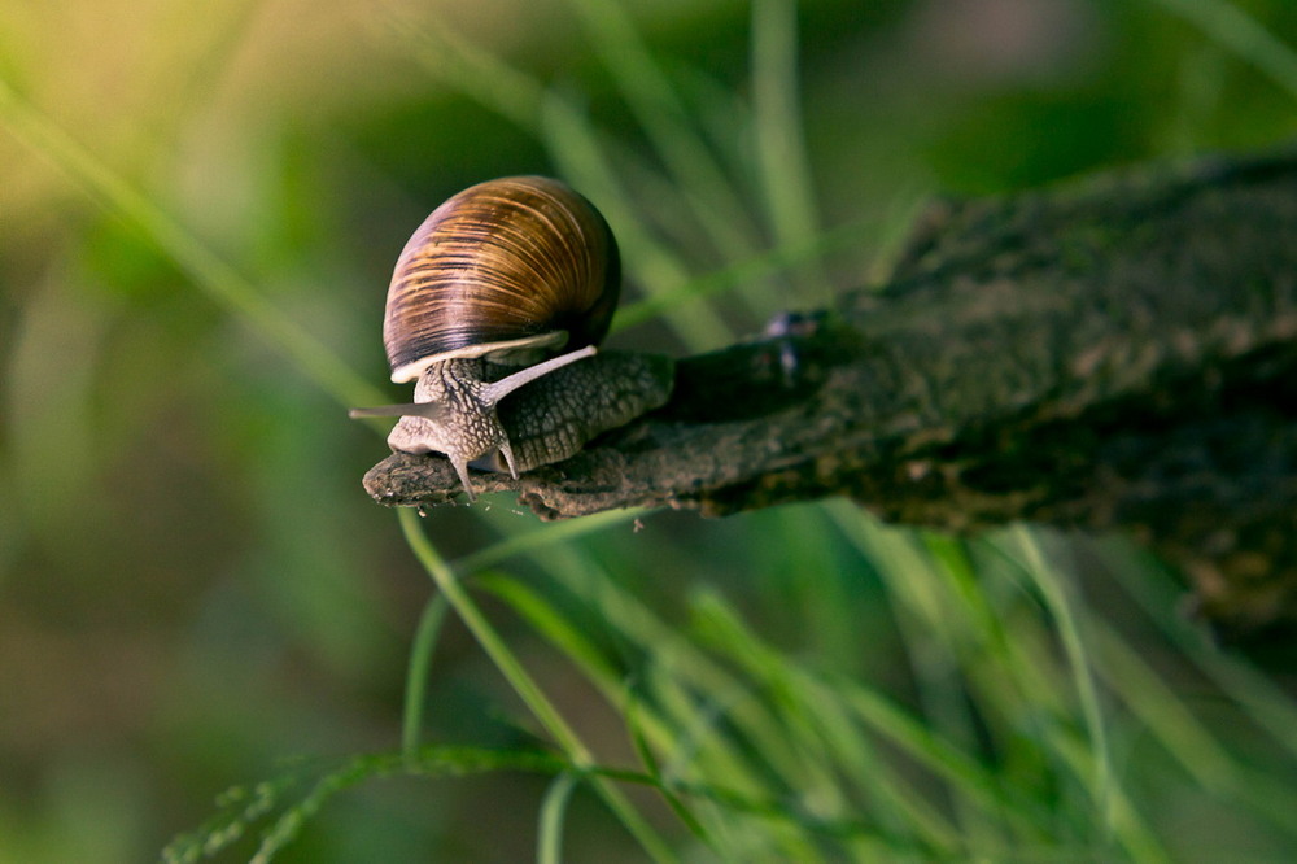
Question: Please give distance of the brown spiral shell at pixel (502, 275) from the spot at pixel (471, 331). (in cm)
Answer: about 1.0 centimetres

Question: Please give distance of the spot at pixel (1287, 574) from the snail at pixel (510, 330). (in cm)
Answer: about 16.7 centimetres

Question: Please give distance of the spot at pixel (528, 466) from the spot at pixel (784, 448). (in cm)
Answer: about 3.9 centimetres

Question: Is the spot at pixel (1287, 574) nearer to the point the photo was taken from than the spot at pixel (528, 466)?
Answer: no

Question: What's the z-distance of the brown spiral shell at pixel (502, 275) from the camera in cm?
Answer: about 16.7 centimetres

